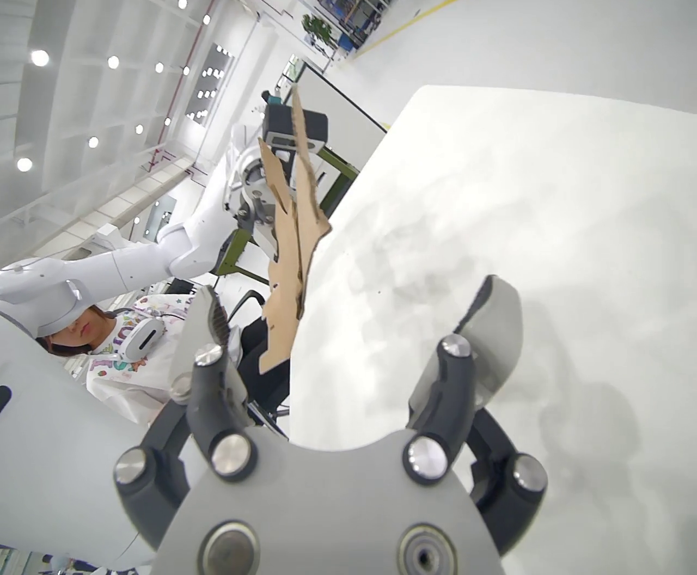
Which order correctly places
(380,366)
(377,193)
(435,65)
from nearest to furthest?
(380,366), (377,193), (435,65)

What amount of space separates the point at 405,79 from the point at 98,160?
19.335 ft

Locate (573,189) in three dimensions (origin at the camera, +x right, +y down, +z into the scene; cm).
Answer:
(19.1, -7.1, 20.3)

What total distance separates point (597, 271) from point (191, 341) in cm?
24.5

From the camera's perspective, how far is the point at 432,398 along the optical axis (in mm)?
69

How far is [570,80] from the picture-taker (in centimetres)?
88.1

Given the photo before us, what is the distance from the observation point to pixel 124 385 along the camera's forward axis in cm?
74.8

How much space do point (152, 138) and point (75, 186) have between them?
210.0 cm

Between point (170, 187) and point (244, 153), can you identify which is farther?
point (170, 187)

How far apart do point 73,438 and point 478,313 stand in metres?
0.548

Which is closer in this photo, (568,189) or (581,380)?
(581,380)

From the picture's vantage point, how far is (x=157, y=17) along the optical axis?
403.7 centimetres

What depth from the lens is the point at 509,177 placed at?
264 mm

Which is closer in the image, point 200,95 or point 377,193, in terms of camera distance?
point 377,193

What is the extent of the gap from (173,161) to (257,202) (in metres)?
7.504

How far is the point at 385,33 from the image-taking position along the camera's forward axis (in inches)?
120.46

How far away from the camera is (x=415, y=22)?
7.759 ft

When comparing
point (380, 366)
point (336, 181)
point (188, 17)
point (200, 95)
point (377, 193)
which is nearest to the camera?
point (380, 366)

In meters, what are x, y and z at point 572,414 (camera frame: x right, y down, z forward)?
(0.144, 0.088, 0.151)

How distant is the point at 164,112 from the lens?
5660 mm

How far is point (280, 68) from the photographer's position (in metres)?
5.281

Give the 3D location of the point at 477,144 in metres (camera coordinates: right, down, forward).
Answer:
(0.172, -0.168, 0.324)

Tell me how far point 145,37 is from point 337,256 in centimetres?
641.3
